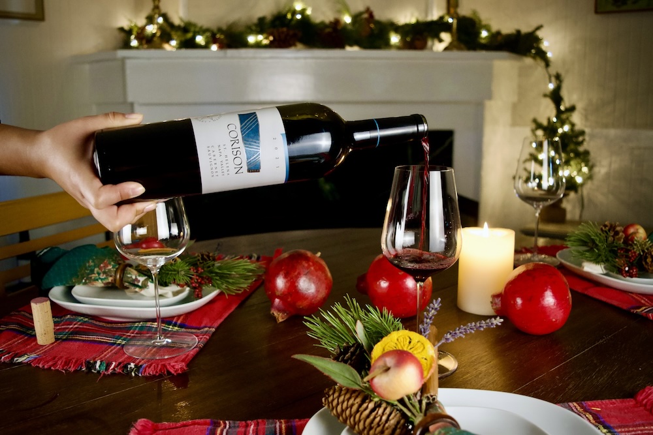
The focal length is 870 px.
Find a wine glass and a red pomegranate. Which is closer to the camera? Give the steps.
Wine glass: pixel (424, 229), depth: about 89.6 cm
Red pomegranate: pixel (535, 299), depth: about 99.8 cm
Compare the depths: 89.6 < 99.8
Answer: wine glass
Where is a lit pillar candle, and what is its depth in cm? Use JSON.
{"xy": [483, 267], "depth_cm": 107.9}
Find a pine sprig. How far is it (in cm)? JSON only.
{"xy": [211, 272], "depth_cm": 114.9}
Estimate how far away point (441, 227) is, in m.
0.898
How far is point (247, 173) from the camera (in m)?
0.947
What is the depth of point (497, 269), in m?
1.082
